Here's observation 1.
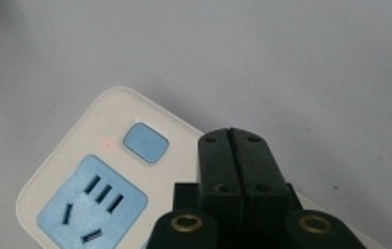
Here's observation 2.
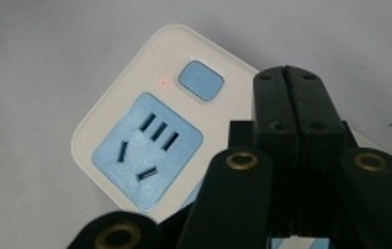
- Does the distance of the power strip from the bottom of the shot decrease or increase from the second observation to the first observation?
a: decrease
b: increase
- a: decrease
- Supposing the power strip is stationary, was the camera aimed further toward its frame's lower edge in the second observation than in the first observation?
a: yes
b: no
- a: yes
